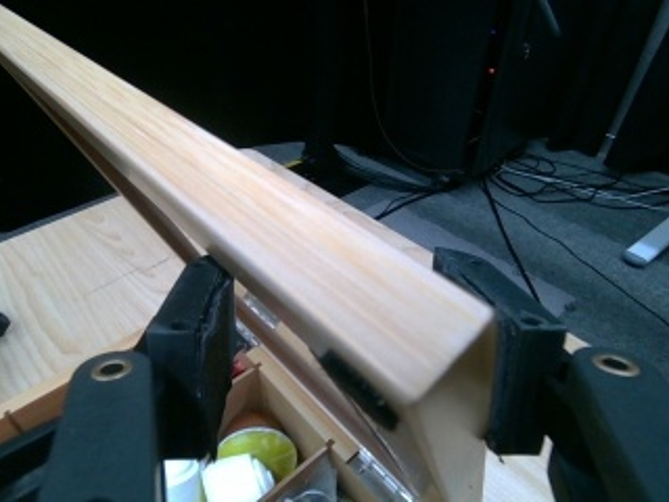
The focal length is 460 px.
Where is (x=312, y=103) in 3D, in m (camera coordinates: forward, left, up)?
(1.560, 0.078, 0.507)

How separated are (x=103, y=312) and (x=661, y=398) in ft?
1.455

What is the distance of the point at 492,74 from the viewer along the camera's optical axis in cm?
151.7

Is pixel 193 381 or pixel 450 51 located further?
pixel 450 51

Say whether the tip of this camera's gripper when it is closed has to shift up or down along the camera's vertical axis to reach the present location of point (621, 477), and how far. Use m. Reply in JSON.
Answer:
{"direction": "down", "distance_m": 0.016}

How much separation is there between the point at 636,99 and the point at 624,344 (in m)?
1.006

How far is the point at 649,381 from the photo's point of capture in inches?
2.53

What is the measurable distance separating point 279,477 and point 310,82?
1.432m

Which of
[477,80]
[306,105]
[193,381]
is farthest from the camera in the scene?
[306,105]

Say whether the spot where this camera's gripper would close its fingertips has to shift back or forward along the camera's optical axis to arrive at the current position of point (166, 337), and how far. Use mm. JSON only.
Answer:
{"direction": "back", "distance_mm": 46}

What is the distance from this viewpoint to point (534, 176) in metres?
1.873

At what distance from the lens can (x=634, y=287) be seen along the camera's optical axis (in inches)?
55.41

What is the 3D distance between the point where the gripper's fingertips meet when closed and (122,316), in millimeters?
364

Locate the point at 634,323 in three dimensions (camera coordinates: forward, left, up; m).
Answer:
(1.302, -0.810, -0.196)

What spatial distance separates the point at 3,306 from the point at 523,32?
5.106 ft

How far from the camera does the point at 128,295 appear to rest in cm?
43.3

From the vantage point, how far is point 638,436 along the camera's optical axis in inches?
2.17

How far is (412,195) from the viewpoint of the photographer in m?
1.752

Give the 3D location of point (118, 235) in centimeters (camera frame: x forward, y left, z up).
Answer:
(50.5, 25.1, 1.8)

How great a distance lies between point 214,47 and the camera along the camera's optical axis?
1280mm

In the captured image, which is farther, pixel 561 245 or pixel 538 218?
pixel 538 218

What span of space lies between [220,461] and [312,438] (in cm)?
5.5

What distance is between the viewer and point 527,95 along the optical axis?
1.733 metres

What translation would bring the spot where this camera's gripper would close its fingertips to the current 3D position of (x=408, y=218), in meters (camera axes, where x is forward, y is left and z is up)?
(1.529, -0.260, 0.124)

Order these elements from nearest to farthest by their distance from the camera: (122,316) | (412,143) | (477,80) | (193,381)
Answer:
(193,381) → (122,316) → (477,80) → (412,143)

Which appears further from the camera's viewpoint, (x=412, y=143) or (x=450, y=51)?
(x=412, y=143)

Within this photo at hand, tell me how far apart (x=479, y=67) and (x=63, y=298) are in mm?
1392
